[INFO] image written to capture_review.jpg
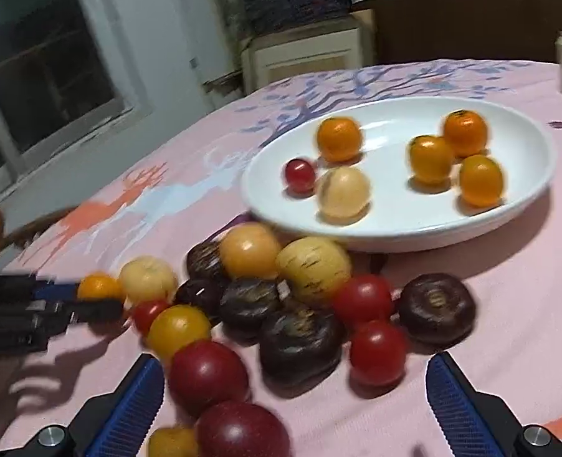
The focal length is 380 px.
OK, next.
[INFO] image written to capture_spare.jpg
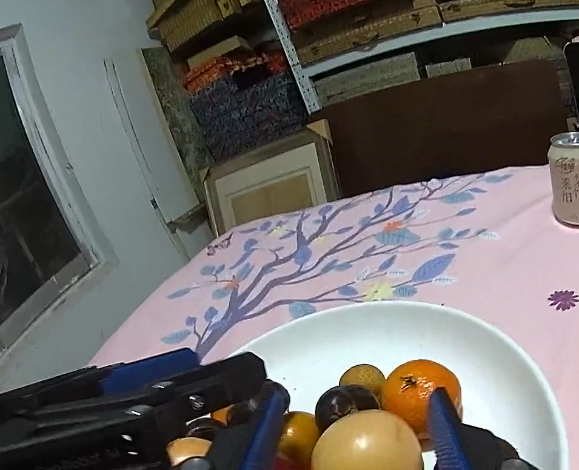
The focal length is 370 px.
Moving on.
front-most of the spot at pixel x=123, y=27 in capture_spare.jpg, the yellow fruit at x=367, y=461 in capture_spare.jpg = yellow fruit at x=367, y=461 in capture_spare.jpg
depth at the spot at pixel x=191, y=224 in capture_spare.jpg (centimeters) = 171
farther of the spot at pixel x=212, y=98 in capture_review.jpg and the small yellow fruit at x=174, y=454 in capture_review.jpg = spot at pixel x=212, y=98 in capture_review.jpg
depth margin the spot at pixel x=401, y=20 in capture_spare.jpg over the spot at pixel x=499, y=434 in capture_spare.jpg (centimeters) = 92
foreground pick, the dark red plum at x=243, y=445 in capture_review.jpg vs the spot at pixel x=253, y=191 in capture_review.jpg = dark red plum at x=243, y=445 in capture_review.jpg
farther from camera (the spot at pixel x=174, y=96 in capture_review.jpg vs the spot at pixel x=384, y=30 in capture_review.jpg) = spot at pixel x=174, y=96 in capture_review.jpg
